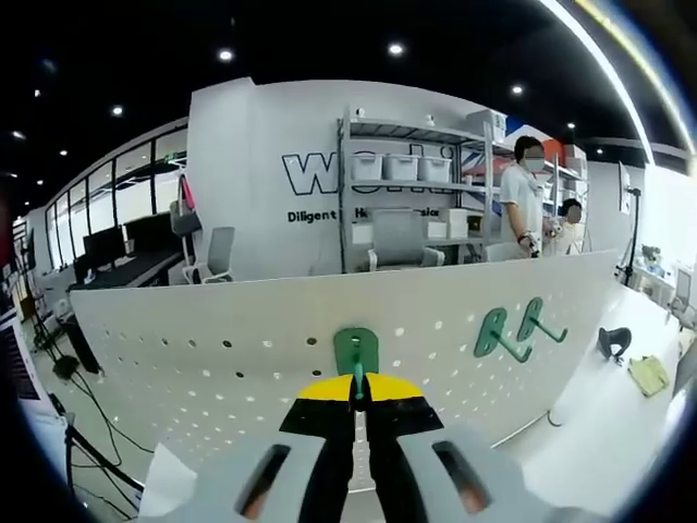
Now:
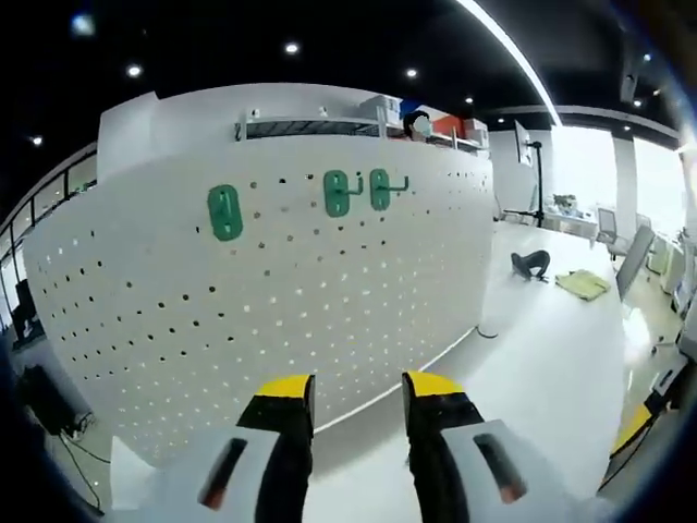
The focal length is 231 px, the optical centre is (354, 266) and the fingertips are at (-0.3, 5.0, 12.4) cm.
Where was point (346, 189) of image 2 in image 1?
[501, 328]
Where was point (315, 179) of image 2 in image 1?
[473, 322]
